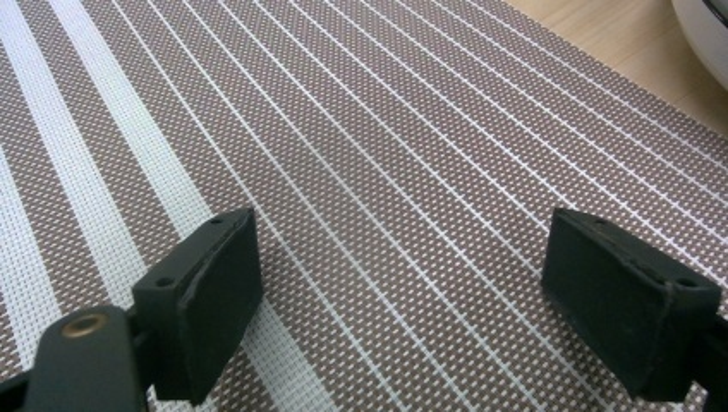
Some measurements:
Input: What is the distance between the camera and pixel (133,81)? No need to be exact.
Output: 147 mm
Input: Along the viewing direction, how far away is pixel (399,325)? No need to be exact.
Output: 99 mm
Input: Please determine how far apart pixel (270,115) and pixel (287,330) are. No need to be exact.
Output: 78 mm
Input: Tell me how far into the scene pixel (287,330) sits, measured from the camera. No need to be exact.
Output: 99 mm
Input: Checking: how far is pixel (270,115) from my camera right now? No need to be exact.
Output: 137 mm
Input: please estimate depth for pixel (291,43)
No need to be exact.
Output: 156 mm
